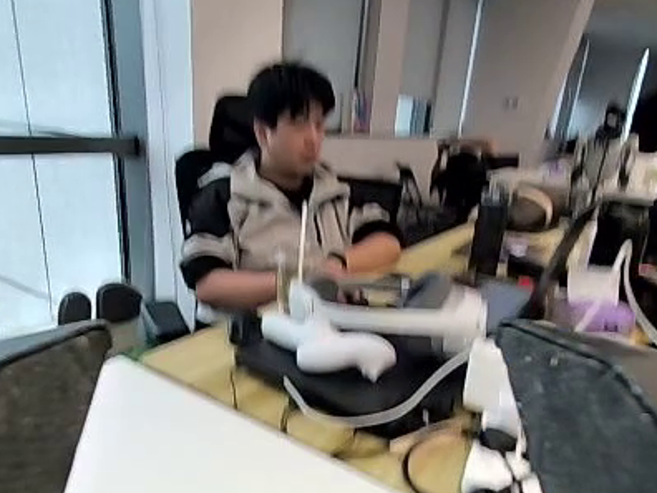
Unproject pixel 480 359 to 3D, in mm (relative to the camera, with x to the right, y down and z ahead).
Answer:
(182, 136, 603)

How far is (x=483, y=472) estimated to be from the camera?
49.2 cm

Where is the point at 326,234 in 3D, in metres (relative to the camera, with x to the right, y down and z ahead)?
(-0.007, -0.027, 1.281)

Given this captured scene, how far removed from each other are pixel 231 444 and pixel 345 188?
896 millimetres

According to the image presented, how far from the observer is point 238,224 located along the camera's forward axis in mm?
1171

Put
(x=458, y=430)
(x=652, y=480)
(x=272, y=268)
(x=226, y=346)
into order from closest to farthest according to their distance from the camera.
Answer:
(x=652, y=480) < (x=458, y=430) < (x=226, y=346) < (x=272, y=268)

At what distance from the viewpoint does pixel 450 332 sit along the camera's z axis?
698 mm

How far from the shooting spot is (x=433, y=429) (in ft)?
1.96

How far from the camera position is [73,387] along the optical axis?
80mm

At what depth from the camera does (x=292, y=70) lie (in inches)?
47.75

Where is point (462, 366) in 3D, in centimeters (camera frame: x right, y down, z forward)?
(18.9, 17.0, 70.9)

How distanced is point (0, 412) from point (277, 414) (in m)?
0.57

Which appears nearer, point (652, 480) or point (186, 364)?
point (652, 480)

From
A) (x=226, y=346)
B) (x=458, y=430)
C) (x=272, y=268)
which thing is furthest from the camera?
(x=272, y=268)

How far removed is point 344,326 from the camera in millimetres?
704

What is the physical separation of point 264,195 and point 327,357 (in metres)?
0.63

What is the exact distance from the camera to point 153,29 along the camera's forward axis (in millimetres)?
1569

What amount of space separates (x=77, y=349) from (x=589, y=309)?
3.289ft

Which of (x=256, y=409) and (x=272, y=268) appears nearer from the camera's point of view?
(x=256, y=409)

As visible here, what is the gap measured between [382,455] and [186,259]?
730mm

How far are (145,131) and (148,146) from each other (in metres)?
0.05

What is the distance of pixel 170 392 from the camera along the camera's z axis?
1.995 feet

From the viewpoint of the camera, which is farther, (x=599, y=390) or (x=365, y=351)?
(x=365, y=351)
